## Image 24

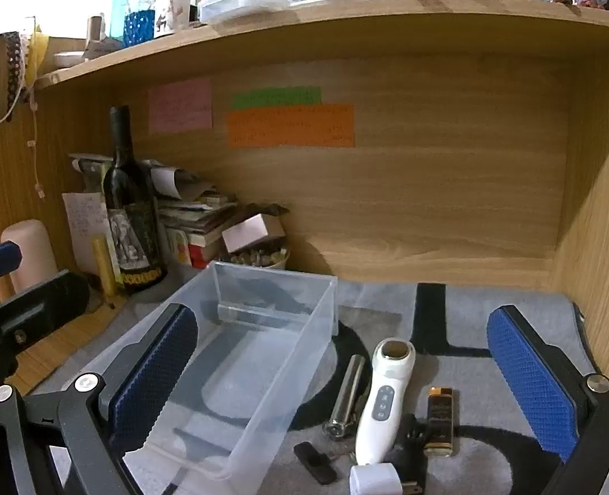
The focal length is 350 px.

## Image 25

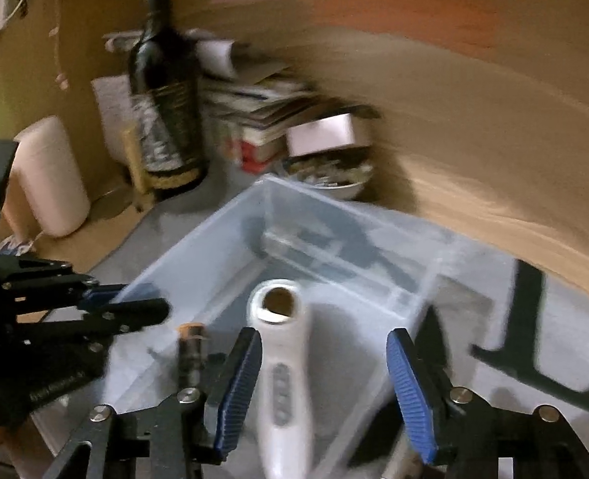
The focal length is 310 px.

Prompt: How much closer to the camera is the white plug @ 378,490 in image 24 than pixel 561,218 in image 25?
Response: 3.0 in.

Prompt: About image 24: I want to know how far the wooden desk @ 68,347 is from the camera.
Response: Around 15.2 in.

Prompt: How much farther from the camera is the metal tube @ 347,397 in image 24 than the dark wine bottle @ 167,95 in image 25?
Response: 1.6 in.

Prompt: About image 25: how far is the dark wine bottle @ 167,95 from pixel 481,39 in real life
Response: Around 12.2 in.

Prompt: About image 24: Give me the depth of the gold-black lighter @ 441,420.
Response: Around 10.1 in.

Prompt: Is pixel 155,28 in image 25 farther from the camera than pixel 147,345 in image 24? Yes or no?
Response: Yes.

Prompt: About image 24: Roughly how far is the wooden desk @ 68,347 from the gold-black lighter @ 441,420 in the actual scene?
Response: Around 18.1 in.

